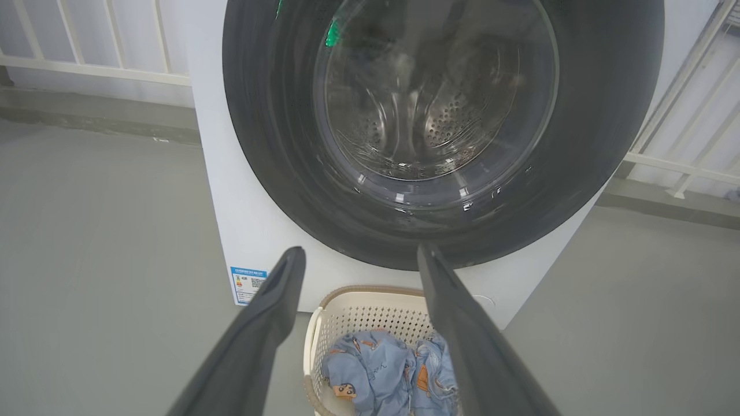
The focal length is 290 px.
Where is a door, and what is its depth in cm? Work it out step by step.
Position in the image: (272, 116)
Edge pixels: (237, 135), (635, 135)
Span in the image = 635 - 237 = 398 px
Actual span ~ 45.8 cm
Distance = focal length * actual span / span in the image = 290 * 45.8 / 398 = 33.4 cm
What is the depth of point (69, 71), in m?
1.04
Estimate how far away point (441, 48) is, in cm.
34.1
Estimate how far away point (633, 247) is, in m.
0.97
